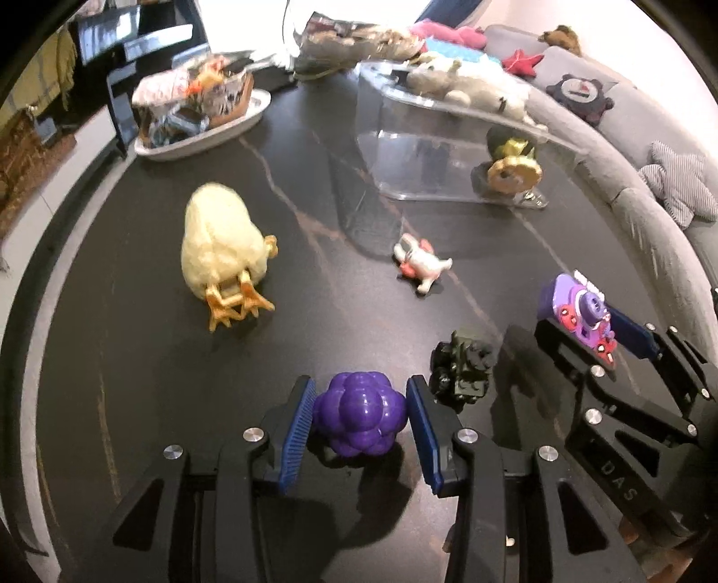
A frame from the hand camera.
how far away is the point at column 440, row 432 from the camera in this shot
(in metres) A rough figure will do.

The camera is 0.08 m from the point at column 440, row 432.

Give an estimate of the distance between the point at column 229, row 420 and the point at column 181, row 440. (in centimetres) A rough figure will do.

Around 3 cm, point to point.

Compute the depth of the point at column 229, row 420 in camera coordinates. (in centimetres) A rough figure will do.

13 cm or so.

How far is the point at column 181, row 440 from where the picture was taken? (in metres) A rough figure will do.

Estimated at 0.12 m.

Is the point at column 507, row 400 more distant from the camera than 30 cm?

No

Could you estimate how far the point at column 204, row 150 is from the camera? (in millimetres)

255 mm or so.

